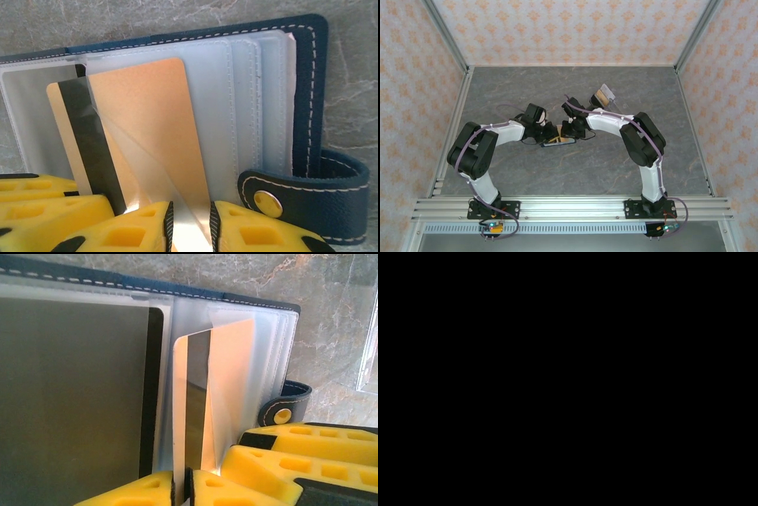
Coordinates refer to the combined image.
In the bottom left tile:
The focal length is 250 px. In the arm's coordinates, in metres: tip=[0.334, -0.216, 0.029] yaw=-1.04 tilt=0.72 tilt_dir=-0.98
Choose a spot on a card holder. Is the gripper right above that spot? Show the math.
Card holder: at (137, 284)
Spot straight below the gripper: (161, 464)
Error right in the picture ≈ -0.002 m
Error up in the picture ≈ 0.067 m
Picture right, in the arm's axes = (cos(yaw), sin(yaw)) = (cos(-1.04), sin(-1.04)) = (0.506, -0.862)
Picture up, in the arm's axes = (-sin(yaw), cos(yaw)) = (0.862, 0.506)
Move = error right × picture right + error up × picture up = -0.002 × (0.506, -0.862) + 0.067 × (0.862, 0.506) = (0.057, 0.036) m
New position = tip + move = (0.334, -0.216) + (0.057, 0.036) = (0.391, -0.180) m
Distance to move = √(0.057² + 0.036²) = 0.067 m
Lined up (within 0.02 m)? 0.067 ≥ 0.02, so no
